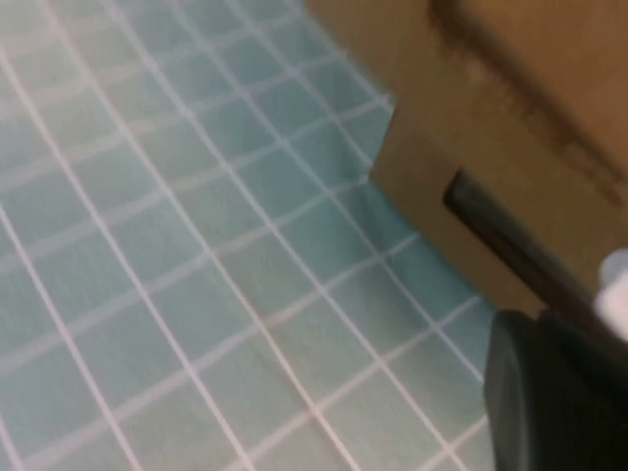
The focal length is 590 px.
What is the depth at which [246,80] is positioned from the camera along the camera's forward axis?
0.368 metres

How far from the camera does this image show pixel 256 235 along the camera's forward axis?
1.033 ft

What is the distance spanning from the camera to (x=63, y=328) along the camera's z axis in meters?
0.273

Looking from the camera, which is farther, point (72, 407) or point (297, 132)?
point (297, 132)

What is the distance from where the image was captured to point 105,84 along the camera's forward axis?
34.9 centimetres

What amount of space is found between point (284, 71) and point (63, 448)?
249 millimetres

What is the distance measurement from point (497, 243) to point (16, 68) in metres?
0.287

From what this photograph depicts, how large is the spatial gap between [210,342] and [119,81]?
17.1cm

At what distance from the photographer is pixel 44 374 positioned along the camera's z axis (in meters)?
0.262

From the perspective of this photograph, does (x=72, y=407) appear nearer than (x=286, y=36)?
Yes

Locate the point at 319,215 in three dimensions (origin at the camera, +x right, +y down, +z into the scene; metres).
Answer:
(0.007, -0.015, 0.324)

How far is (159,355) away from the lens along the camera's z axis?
0.902 feet

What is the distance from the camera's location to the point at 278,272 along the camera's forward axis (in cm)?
30.7

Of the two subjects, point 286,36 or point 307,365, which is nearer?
point 307,365

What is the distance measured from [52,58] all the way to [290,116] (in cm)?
14.5

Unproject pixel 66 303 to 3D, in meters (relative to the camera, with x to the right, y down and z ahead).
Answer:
(-0.112, 0.029, 0.280)

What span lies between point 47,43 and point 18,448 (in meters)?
0.239

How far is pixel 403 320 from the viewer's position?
30.3cm

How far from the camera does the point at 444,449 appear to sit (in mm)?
267

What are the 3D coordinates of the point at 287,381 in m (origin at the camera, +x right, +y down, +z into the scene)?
(-0.009, 0.065, 0.277)

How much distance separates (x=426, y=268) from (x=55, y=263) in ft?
0.614
